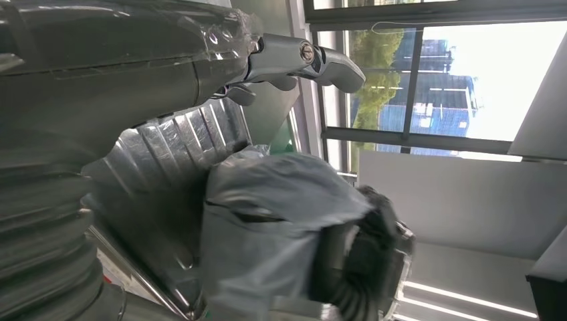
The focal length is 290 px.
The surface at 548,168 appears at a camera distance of 8 feet.
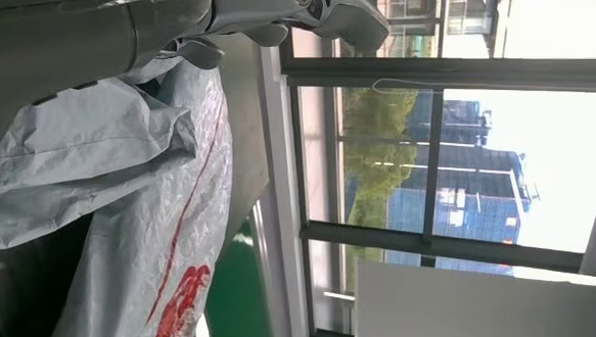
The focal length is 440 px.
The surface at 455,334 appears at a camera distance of 9 feet.
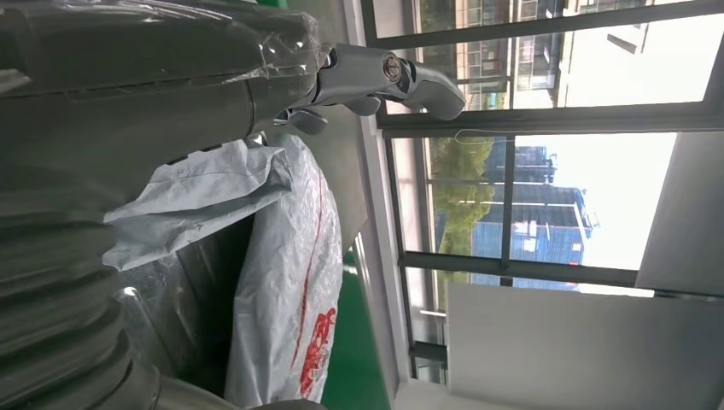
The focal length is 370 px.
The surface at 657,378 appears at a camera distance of 8 feet.
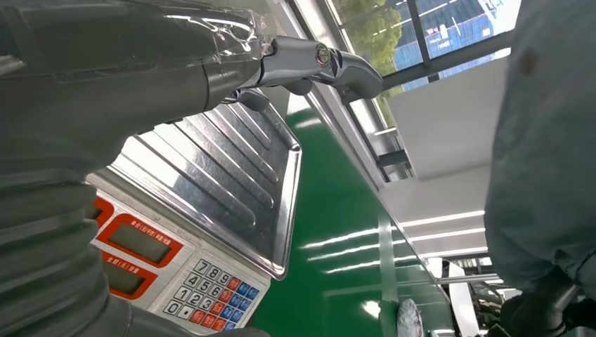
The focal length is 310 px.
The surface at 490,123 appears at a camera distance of 9 feet.
